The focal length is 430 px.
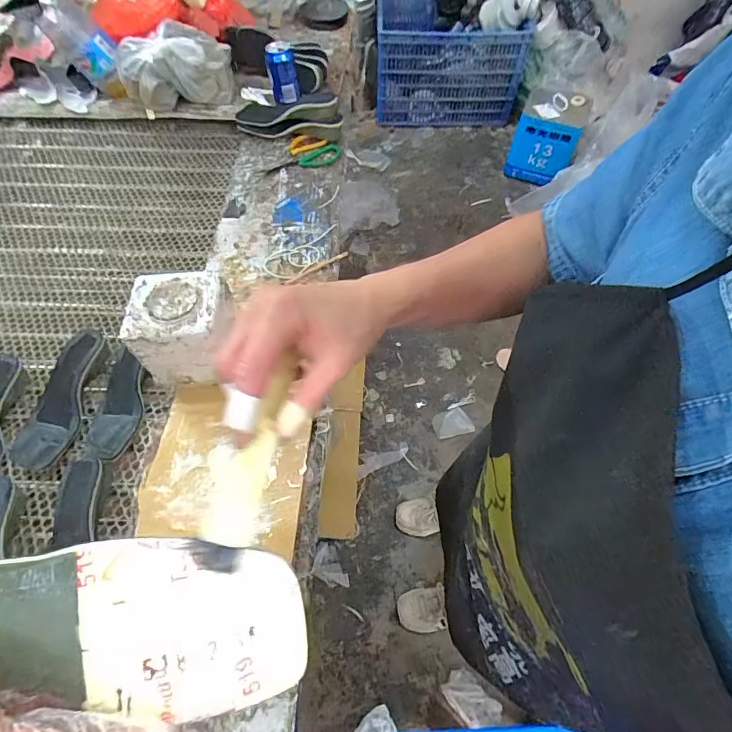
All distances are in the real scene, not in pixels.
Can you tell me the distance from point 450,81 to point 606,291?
7.311 ft

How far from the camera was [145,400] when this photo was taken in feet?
2.242

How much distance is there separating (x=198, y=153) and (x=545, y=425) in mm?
1044

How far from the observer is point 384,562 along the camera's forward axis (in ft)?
4.007

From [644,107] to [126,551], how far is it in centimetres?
200.6

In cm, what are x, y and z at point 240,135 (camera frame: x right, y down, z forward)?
(-29.0, -53.3, 99.6)

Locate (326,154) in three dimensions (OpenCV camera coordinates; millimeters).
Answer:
(-89, -475, 969)

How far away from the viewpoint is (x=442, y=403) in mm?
1470

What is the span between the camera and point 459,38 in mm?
1887

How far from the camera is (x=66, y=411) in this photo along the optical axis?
0.664 m

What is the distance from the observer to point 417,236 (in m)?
1.909

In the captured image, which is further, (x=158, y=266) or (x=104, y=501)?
(x=158, y=266)

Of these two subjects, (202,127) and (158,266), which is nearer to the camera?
(158,266)

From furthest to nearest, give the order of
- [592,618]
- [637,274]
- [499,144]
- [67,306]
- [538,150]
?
1. [499,144]
2. [538,150]
3. [67,306]
4. [637,274]
5. [592,618]

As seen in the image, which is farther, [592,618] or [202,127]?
[202,127]

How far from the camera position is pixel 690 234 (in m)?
0.197

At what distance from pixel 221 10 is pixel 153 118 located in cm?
28.2

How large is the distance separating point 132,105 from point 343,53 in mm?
535

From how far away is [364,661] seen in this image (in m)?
1.104

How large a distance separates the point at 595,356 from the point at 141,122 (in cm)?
117.7

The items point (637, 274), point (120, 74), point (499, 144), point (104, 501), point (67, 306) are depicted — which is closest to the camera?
point (637, 274)

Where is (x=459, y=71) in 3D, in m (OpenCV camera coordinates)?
(0.428, -1.350, 1.978)

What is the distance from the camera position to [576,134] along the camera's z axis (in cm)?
174.9
